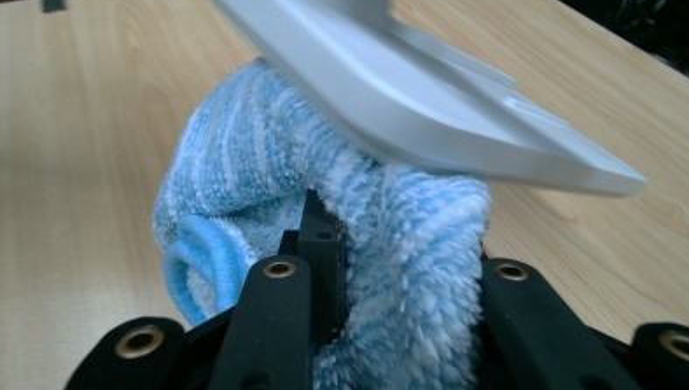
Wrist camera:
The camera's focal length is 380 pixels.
(1) Which has the larger distance to the camera, pixel 58,278 or the cloth at 261,165?
Solution: Pixel 58,278, I'd say.
(2) Which has the larger distance to the camera, pixel 58,338 or pixel 109,111?
Solution: Pixel 109,111, I'd say.
(3) Which has the larger distance to the camera, pixel 605,327 or pixel 252,175?
Solution: Pixel 605,327, I'd say.
(4) Which has the larger distance to the camera, pixel 415,210 or pixel 67,215?
Solution: Pixel 67,215, I'd say.
